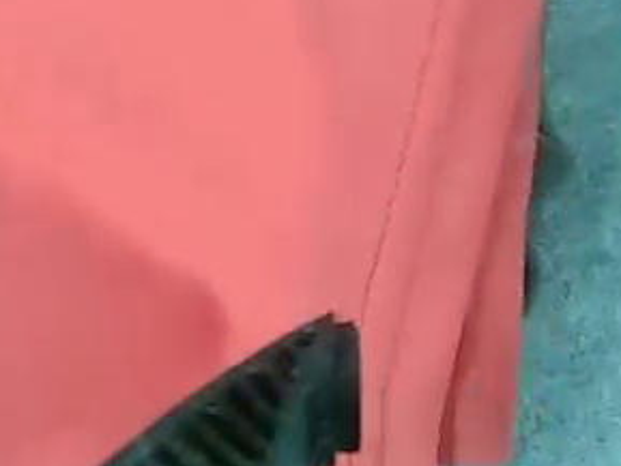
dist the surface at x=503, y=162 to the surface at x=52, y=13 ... 8.8cm
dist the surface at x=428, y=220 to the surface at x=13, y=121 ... 7.9cm
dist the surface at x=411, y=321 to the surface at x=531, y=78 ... 5.2cm
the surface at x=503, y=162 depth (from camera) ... 18.7cm
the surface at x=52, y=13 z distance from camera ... 18.3cm
